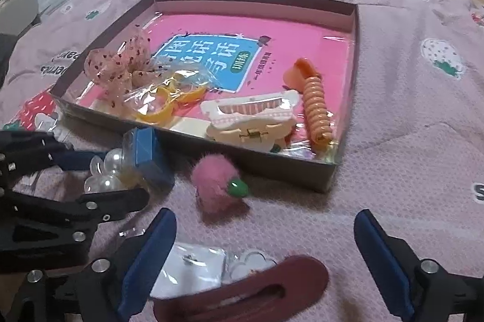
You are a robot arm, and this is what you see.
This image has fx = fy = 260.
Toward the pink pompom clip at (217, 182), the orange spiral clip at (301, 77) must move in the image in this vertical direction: down.
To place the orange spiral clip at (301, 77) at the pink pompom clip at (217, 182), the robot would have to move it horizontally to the left in the image.
